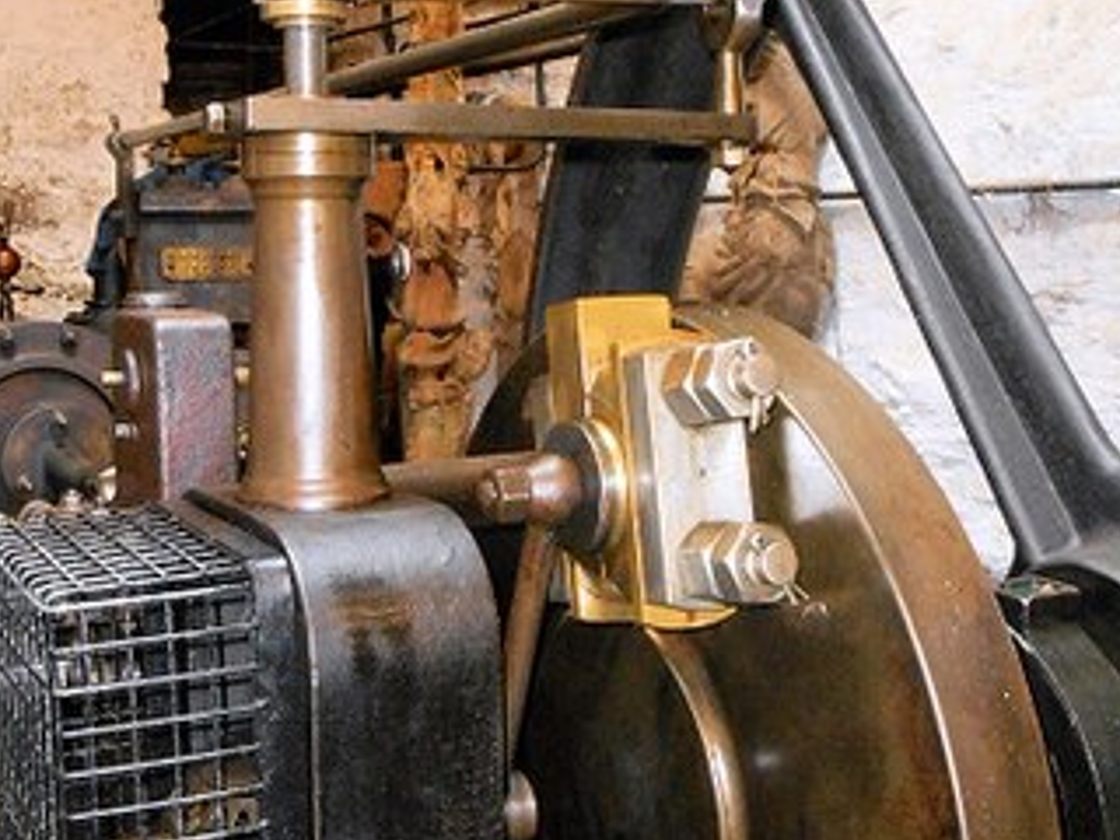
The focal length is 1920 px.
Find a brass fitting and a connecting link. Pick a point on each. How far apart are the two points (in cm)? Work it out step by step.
Brass fitting: pixel (663, 467), depth ≈ 135.4 cm
Connecting link: pixel (733, 15), depth ≈ 145.7 cm
Gap in the image plane ≈ 34.2 cm
Depth gap = 145.7 − 135.4 = 10.3 cm
Straight-line distance = √(gap in the image plane² + depth gap²) = √(34.2² + 10.3²) = 35.7 cm
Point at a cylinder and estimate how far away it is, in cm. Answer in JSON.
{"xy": [309, 327], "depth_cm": 143.4}
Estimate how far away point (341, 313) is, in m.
1.44
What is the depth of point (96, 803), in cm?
131.1
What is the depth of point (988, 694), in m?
1.27
